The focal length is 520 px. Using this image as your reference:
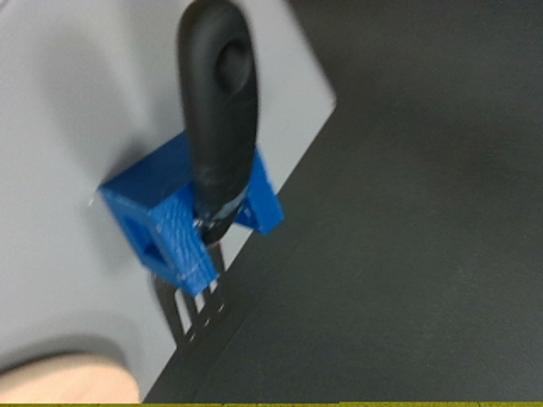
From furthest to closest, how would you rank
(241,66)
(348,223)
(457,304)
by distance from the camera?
(348,223), (457,304), (241,66)

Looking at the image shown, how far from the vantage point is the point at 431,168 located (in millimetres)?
434

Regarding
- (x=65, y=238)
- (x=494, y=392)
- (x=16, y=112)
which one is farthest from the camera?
(x=494, y=392)

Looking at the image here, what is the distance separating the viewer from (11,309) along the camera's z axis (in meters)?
0.192

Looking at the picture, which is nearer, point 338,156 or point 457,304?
point 457,304

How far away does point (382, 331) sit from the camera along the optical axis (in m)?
0.397

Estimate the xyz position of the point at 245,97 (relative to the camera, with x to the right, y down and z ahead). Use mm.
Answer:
(-10, -29, 144)

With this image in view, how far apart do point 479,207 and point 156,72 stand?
0.295m

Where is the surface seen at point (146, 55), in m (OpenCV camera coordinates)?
(-0.048, -0.053, 0.190)

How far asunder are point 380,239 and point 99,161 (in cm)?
28.2

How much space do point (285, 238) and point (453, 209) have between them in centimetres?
14.4

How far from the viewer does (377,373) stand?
38.5 cm

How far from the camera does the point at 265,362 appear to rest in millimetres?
421

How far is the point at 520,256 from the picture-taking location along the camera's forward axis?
38.1 cm

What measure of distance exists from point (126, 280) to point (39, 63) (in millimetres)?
105

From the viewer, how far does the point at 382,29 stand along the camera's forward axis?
1.678 feet

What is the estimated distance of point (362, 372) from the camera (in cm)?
38.9

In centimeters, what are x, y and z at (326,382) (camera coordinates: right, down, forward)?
(3.6, 13.8, 39.6)

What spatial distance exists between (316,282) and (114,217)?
0.835ft

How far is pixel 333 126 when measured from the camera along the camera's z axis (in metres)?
0.488

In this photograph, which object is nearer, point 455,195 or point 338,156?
point 455,195

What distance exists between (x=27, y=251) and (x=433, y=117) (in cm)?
35.9

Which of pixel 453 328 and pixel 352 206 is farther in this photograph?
pixel 352 206
